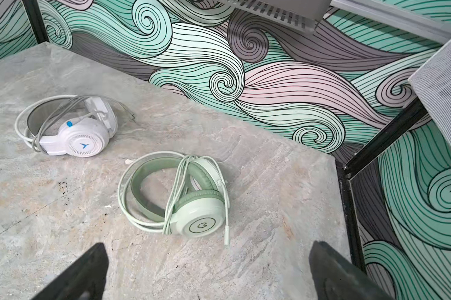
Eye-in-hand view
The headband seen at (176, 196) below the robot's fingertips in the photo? no
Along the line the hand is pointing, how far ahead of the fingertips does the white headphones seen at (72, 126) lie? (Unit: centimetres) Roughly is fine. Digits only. 33
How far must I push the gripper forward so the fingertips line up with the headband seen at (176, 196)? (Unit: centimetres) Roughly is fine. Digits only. 25
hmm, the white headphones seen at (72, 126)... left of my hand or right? left
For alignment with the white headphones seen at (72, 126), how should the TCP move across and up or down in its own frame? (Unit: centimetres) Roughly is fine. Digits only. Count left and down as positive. (+28, +9)
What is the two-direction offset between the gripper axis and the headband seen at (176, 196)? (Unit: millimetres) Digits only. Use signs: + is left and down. (+57, +191)
